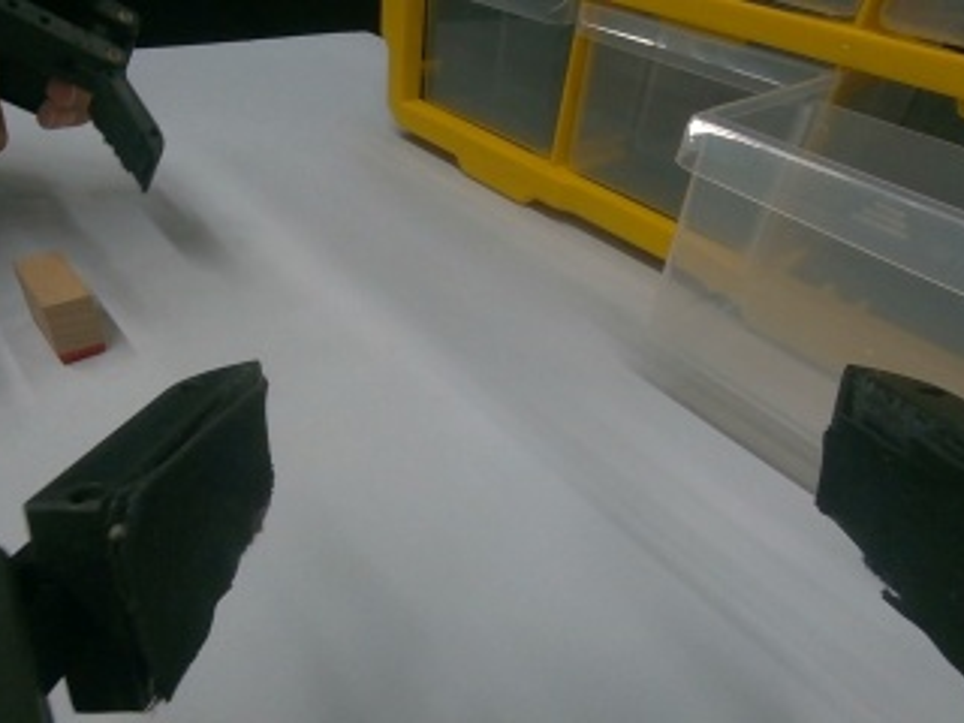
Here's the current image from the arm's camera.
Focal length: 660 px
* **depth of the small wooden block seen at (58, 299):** 0.212 m.
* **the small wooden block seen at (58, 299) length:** 0.040 m.
